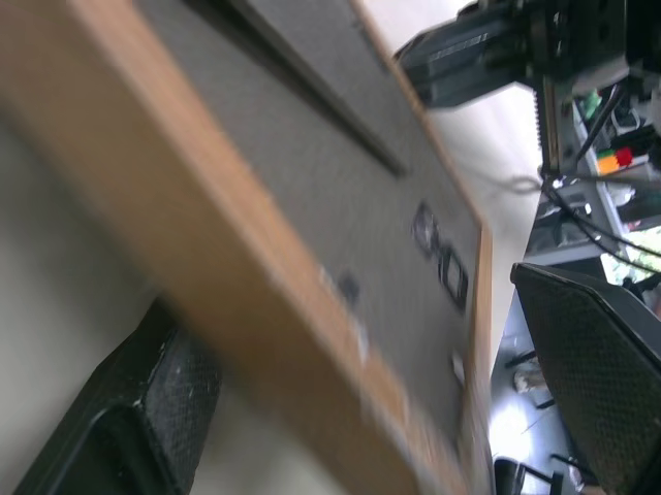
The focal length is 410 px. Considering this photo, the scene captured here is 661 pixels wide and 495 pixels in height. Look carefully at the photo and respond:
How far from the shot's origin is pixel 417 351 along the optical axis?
0.288 ft

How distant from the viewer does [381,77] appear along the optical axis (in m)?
0.134

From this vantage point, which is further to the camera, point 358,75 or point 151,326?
point 358,75

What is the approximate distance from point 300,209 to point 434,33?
12.8 centimetres

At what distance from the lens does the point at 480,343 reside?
12.7 cm

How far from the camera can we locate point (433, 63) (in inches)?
6.23

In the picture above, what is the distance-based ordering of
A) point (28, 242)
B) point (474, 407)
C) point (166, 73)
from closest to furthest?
point (166, 73), point (28, 242), point (474, 407)

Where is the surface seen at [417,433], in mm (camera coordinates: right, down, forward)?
(14, 30, 65)

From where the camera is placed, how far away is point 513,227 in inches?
10.77

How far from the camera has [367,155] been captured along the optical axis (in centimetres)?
10.8

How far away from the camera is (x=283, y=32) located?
0.285 feet

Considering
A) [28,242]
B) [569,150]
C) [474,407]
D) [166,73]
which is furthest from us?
[569,150]

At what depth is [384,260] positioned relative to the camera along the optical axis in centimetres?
9.3

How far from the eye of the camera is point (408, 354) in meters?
0.083

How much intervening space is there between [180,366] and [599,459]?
71mm

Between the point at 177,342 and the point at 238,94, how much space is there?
4.3cm

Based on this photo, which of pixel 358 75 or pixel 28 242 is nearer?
pixel 28 242

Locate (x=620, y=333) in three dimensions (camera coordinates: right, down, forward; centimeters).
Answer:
(4.5, 1.3, 6.2)

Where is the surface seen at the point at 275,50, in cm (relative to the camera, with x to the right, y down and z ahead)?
(-1.2, -4.3, 8.7)

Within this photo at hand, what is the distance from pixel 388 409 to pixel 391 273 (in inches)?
1.53

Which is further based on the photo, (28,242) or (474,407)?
(474,407)

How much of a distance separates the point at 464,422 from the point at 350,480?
3.8 cm
